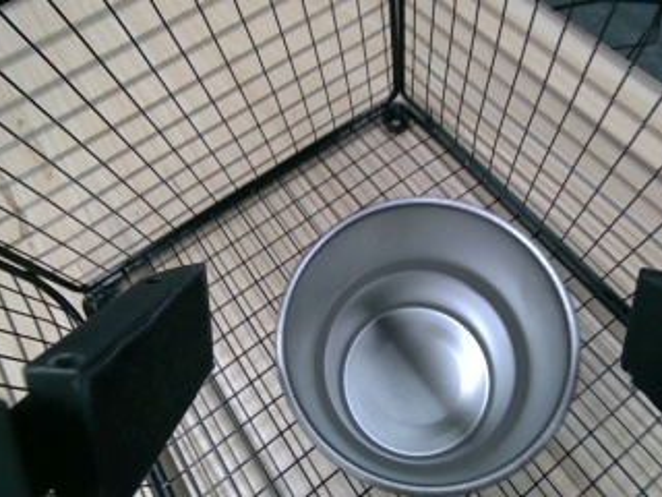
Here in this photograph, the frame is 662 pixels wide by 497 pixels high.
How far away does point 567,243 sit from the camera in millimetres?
210

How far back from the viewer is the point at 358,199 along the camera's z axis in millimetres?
239

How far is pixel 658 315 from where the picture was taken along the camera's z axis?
73 mm

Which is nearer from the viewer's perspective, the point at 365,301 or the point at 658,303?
the point at 658,303

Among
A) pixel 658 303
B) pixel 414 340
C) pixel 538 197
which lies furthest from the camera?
pixel 538 197

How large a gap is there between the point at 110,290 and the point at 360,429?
0.16 metres

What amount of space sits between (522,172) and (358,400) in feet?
0.49

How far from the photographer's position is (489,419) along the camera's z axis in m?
0.13

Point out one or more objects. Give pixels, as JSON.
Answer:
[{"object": "black wire basket", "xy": [245, 125]}, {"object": "metal cup", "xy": [429, 346]}]

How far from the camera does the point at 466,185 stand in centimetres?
23.2

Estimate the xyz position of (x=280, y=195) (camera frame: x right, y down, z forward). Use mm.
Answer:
(-27, -29, 247)

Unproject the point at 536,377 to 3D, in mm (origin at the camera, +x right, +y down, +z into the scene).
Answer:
(58, 36, 121)

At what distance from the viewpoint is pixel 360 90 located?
270 millimetres

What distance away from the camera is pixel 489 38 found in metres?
0.27

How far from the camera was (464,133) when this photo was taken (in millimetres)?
241

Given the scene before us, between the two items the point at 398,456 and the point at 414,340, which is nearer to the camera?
the point at 398,456

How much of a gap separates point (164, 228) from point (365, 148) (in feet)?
0.39

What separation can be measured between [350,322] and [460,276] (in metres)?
0.04
